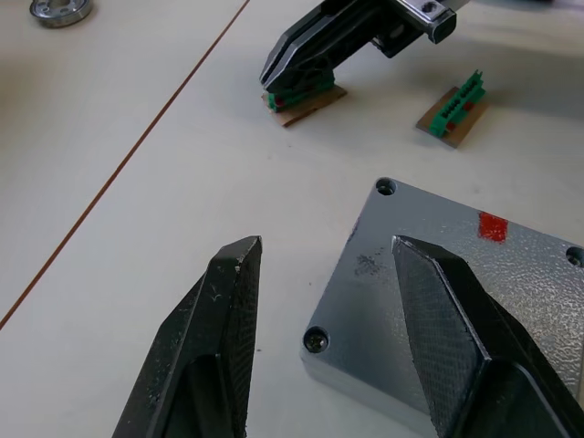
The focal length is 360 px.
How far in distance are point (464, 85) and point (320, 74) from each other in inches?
3.39

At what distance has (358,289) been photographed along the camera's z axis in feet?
0.380

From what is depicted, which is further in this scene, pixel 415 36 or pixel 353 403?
pixel 415 36

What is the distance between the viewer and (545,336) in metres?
0.108

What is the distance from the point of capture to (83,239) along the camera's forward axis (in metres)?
0.193

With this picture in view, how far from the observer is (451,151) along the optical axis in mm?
209

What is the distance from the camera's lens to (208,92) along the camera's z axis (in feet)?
0.805

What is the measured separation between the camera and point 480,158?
20.5cm

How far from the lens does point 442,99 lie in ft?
0.749

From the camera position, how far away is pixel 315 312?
11.3 cm

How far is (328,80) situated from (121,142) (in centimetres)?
13.8

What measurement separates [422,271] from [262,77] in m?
0.183

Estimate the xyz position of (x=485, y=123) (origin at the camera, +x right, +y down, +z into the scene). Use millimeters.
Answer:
(119, -58, 218)

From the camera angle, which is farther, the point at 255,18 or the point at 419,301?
the point at 255,18

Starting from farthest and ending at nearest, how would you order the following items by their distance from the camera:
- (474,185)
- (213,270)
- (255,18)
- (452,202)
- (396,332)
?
(255,18), (474,185), (452,202), (396,332), (213,270)

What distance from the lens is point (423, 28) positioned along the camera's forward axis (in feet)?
0.583

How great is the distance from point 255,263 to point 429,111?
0.181 meters

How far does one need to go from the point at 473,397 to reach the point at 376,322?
0.164 ft

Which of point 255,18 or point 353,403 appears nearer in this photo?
point 353,403

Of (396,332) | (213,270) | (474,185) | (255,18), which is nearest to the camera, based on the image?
(213,270)

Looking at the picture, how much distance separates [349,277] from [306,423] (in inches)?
2.53

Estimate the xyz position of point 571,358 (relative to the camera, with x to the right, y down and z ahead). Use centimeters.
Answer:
(8.3, 4.1, 10.5)

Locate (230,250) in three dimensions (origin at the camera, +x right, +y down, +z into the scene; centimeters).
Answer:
(-1.4, 0.7, 8.3)
